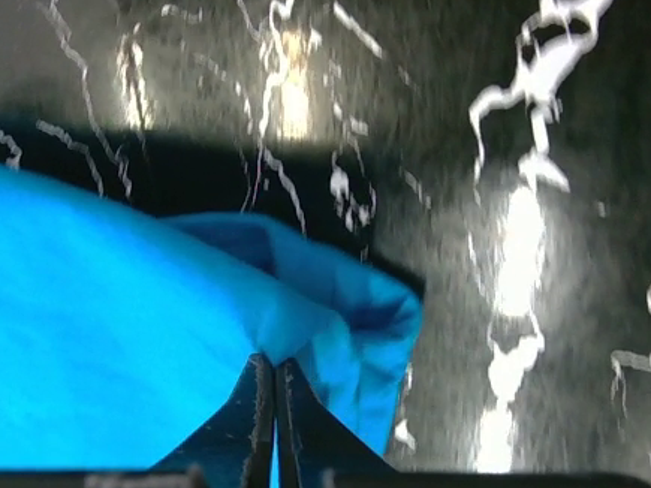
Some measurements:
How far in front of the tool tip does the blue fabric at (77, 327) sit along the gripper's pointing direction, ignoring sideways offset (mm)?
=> 49 mm
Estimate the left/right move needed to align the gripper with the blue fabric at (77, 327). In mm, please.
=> 74 mm to the left
